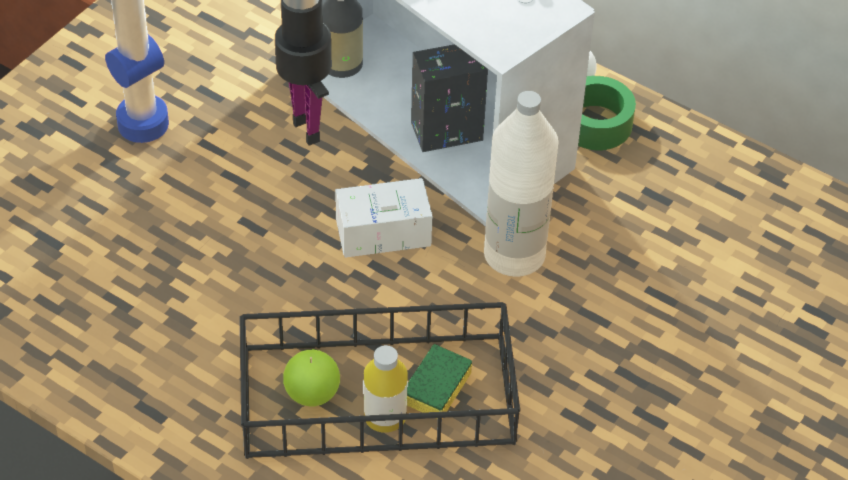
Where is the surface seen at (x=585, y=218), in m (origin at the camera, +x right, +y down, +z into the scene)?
(0.234, -0.031, 2.670)

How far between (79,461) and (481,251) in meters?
0.998

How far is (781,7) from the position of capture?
290.3cm

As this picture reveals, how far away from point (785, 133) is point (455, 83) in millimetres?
710

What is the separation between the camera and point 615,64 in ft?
10.540

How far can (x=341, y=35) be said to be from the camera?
2764 millimetres

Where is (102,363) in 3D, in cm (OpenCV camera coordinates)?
(-43.4, 16.7, 248.3)

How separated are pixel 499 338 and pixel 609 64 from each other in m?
0.862

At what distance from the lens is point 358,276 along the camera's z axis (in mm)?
2591

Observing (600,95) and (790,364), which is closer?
(790,364)

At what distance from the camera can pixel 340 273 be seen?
259.4cm

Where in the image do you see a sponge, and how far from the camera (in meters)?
(438, 380), 2.442 meters

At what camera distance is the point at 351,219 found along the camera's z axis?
2571mm

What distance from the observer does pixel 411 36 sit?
287.8 centimetres

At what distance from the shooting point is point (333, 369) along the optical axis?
2.415 meters

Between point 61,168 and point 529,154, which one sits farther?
point 61,168

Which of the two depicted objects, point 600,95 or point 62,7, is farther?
point 62,7

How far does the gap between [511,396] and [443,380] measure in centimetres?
9.3
